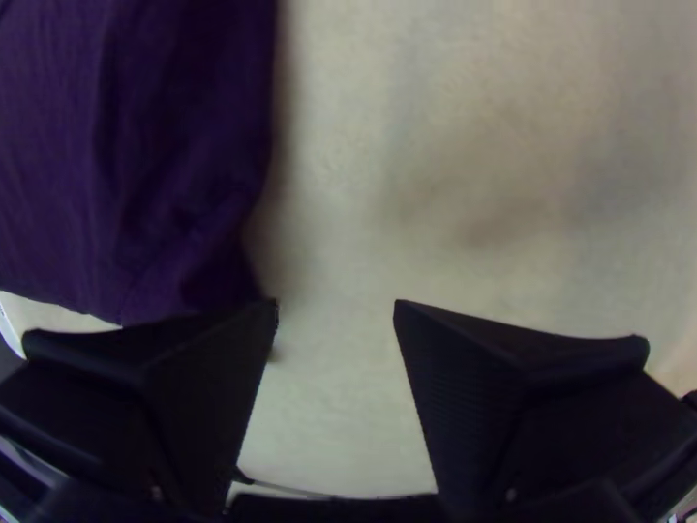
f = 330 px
[INFO] depth to point (366, 56): 0.108 metres.
[INFO] Euclidean point (498, 103)–point (308, 95): 0.074 metres.
[INFO] point (348, 205) z-depth: 0.138 metres.
[INFO] point (271, 362) depth (from camera): 0.195 metres.
[INFO] nearest to cam (point (308, 95)|point (459, 46)): Point (459, 46).
[INFO] point (380, 76) depth (from camera): 0.110 metres.
[INFO] point (498, 103) camera depth: 0.104 metres.
